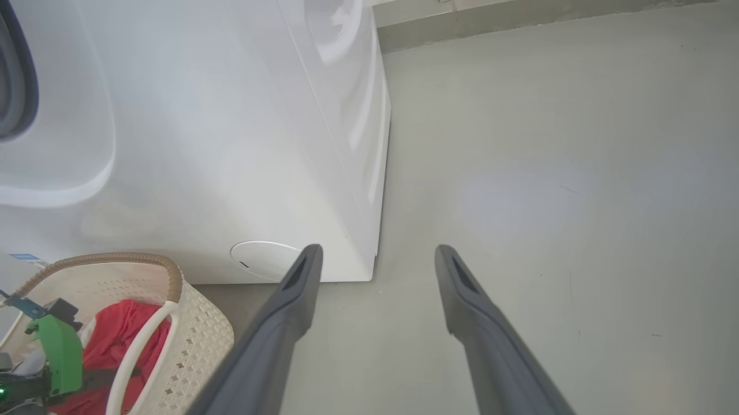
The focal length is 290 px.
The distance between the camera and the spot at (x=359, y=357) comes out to 31.4 centimetres.
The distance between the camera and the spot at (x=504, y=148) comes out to 45.7 centimetres.
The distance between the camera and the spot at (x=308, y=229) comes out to 25.6 centimetres.
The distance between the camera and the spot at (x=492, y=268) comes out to 34.0 centimetres.
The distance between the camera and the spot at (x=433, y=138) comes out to 51.5 centimetres.
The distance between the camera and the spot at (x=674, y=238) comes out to 30.7 centimetres.
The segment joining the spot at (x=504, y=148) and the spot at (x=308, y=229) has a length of 35.7 centimetres.
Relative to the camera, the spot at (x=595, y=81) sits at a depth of 50.0 centimetres.
